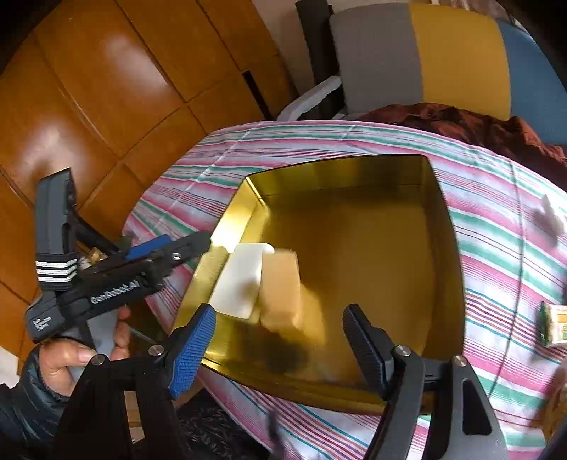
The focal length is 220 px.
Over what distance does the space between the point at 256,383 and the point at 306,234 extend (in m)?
0.192

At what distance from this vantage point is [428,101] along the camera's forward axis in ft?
1.802

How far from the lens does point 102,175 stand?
60.8cm

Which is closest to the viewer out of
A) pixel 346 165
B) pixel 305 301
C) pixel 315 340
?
pixel 315 340

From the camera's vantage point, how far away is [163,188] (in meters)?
0.631

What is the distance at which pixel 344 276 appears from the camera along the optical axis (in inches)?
9.10

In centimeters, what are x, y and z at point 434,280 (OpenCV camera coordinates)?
(16.1, 3.5, 18.2)

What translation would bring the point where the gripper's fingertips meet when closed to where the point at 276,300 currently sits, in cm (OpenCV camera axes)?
(-0.3, 1.3, 6.6)

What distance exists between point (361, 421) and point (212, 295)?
0.732ft

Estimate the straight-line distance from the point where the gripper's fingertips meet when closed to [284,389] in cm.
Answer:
9.6

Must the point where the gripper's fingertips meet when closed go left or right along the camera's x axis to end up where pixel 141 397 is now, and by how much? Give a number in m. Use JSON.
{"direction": "left", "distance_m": 0.045}

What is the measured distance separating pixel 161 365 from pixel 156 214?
0.567m

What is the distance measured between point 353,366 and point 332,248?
138 mm

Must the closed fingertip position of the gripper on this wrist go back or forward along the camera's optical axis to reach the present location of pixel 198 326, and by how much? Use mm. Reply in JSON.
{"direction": "back", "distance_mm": 39}

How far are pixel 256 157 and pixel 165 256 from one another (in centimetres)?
40.0

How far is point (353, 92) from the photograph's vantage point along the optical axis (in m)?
0.756

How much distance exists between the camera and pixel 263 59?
92.8cm

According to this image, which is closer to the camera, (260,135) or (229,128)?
(260,135)

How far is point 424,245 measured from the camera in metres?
0.208

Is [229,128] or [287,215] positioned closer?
[287,215]

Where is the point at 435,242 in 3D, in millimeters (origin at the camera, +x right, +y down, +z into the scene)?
(178, -5, 200)

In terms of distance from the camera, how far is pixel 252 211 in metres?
0.351

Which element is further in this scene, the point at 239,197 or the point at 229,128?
the point at 229,128

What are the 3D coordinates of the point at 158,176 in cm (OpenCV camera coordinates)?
(-51.8, -30.4, 80.2)

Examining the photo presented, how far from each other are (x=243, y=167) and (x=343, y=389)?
0.456 meters

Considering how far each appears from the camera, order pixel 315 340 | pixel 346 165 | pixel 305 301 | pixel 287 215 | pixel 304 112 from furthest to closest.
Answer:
pixel 304 112 > pixel 287 215 > pixel 346 165 > pixel 305 301 > pixel 315 340

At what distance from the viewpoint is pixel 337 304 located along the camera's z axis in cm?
21.6
